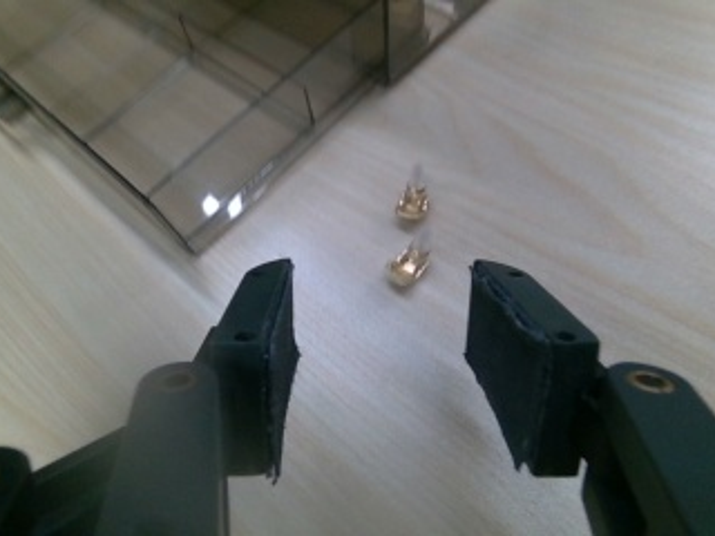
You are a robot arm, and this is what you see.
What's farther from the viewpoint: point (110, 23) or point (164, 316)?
point (110, 23)
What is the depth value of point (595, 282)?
14.6 cm
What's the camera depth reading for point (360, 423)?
13.2 cm
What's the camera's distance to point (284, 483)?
12.6 cm
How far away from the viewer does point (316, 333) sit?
14.5 cm
